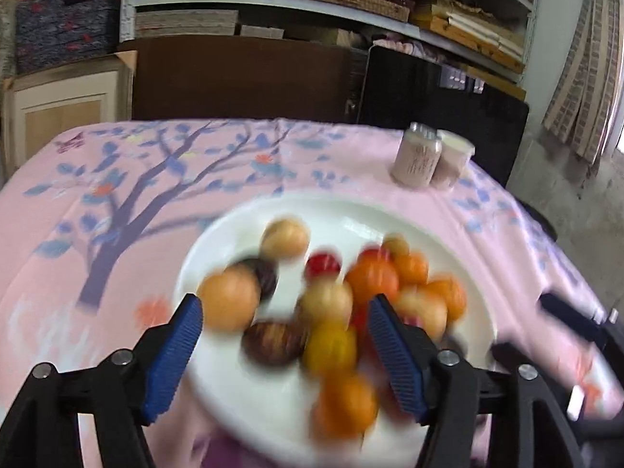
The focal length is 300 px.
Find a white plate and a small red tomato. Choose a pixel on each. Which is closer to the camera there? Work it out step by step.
White plate: at (265, 408), depth: about 15.7 cm
Small red tomato: at (324, 263), depth: about 23.4 cm
Depths: 15.7 < 23.4
Closer to the camera: white plate
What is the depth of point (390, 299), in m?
0.21
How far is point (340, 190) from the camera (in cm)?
38.8
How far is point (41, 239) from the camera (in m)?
0.23
